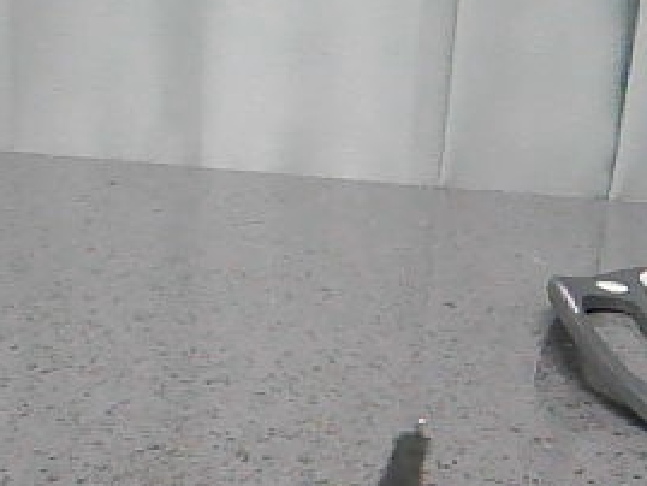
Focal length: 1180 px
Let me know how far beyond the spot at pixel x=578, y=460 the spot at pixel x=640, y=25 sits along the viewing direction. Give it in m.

0.358 meters

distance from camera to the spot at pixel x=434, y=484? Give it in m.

0.369 meters

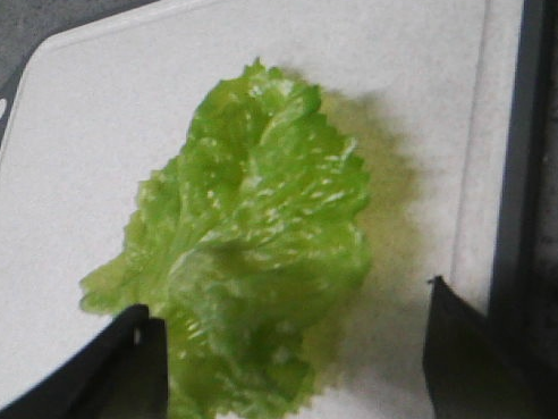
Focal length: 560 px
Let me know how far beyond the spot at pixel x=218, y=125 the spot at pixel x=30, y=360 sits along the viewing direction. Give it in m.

0.069 meters

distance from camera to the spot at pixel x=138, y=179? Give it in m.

0.237 meters

